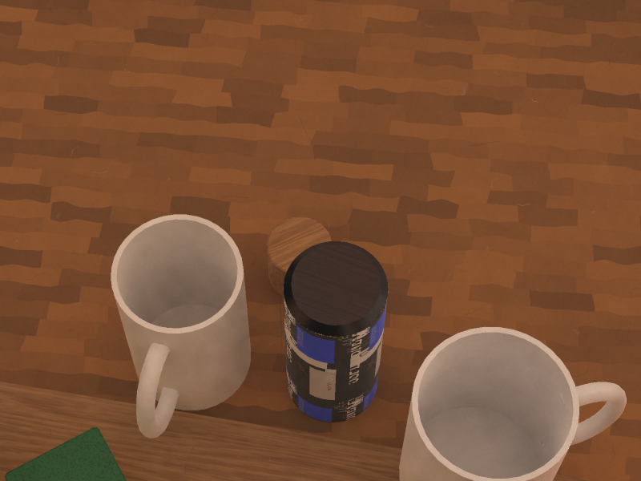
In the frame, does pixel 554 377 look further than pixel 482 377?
No

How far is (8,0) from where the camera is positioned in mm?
965

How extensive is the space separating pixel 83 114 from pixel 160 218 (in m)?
0.19

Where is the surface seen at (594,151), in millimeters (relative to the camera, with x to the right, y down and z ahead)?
(175, -57, 915)

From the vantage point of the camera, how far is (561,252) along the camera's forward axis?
2.893 ft

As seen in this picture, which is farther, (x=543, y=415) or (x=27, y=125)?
(x=27, y=125)

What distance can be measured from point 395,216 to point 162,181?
0.15 m

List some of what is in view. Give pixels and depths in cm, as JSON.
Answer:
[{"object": "can", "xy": [334, 329], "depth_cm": 71.3}]

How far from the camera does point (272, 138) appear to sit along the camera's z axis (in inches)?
36.12

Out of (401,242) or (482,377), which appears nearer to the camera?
(482,377)

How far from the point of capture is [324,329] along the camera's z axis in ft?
2.34

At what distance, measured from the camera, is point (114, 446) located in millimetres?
820

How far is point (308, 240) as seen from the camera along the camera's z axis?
84.2cm

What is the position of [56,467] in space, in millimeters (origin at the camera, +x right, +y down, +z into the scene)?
(-143, 123, 776)

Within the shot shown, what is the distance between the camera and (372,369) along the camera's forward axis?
0.78 metres

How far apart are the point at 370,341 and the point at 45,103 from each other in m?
0.31

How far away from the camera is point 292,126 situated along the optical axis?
922 millimetres

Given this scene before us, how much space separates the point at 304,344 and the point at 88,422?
0.16 m
